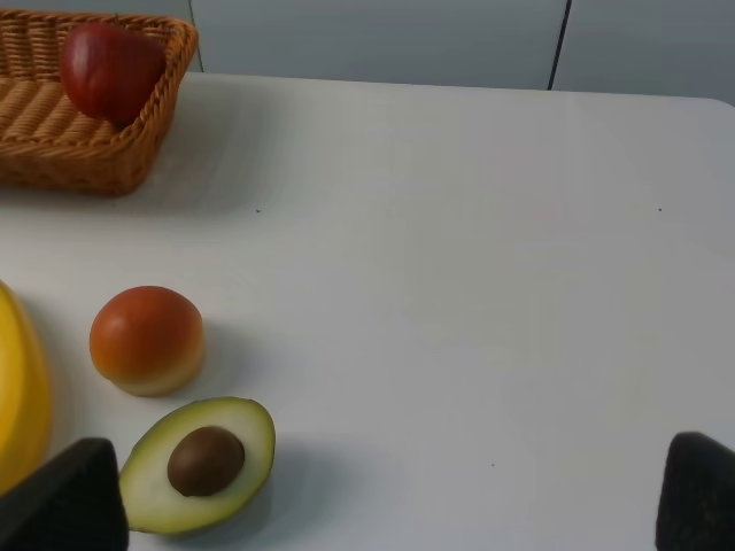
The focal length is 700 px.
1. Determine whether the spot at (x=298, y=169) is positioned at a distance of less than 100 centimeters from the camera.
yes
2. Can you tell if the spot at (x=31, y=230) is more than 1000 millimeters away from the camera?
no
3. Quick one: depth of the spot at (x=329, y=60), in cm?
Looks like 76.3 centimeters.
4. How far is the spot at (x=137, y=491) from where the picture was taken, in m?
Roughly 0.334 meters.
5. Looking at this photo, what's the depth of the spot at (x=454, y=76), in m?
Roughly 0.752 meters.
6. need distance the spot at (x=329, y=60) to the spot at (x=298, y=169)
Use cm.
My estimate is 25.5 centimeters.
